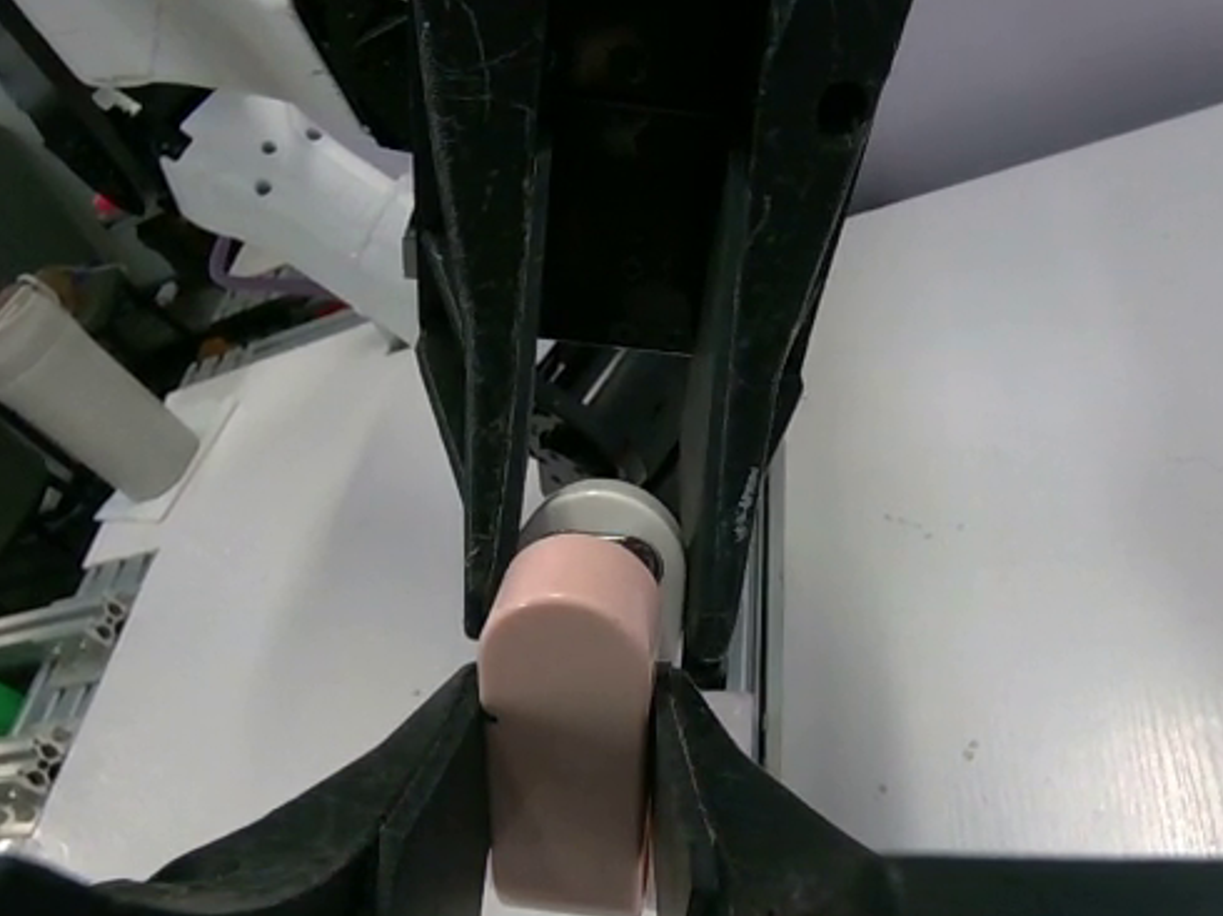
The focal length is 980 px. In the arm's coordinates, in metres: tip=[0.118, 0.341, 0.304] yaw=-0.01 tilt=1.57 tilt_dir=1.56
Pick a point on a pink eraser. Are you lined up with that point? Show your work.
Pink eraser: at (570, 642)
Where the gripper would land if lowered vertically: (572, 687)
Error right in the image ≈ 0.012 m
Error up in the image ≈ -0.012 m (measured in the arm's xy plane; from this camera angle, the point appears above the landing spot)
Image right, in the arm's axes = (cos(yaw), sin(yaw)) = (cos(-0.01), sin(-0.01)) = (1.000, -0.010)
Image up, in the arm's axes = (-sin(yaw), cos(yaw)) = (0.010, 1.000)
Move = error right · image right + error up · image up = 0.012 · (1.000, -0.010) + (-0.012) · (0.010, 1.000) = (0.012, -0.012) m
Target = tip + move = (0.118, 0.341) + (0.012, -0.012) = (0.130, 0.329) m
Length of the move = √(0.012² + (-0.012)²) = 0.017 m
Lined up (within 0.02 m)? 0.017 < 0.02, so yes
